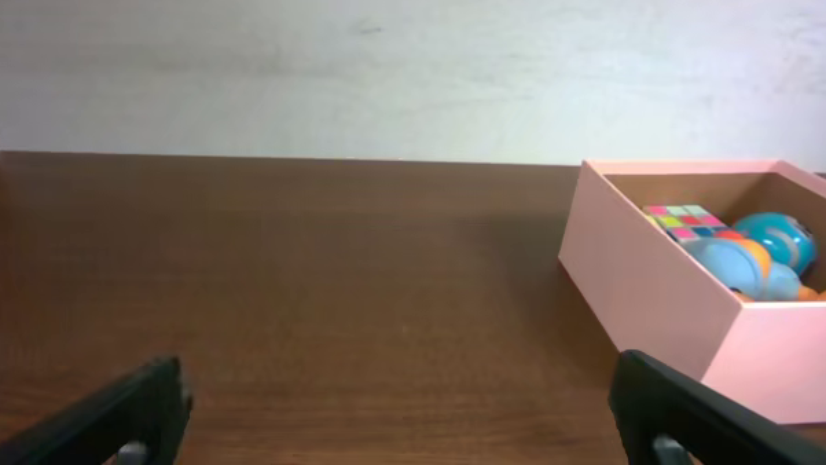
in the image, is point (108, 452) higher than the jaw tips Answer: No.
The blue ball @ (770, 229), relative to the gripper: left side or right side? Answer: That's right.
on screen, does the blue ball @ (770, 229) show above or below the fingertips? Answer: In the 2D image, the blue ball @ (770, 229) is above the fingertips.
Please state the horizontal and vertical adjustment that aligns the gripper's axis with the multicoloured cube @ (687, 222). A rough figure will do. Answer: You'd move 24 cm right and 10 cm down.
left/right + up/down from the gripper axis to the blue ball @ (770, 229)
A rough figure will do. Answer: You'd move 29 cm right and 9 cm down.
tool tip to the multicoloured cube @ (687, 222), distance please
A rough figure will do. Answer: Something like 37 cm.
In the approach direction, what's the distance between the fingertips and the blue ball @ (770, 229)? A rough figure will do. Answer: Around 24 cm to go.
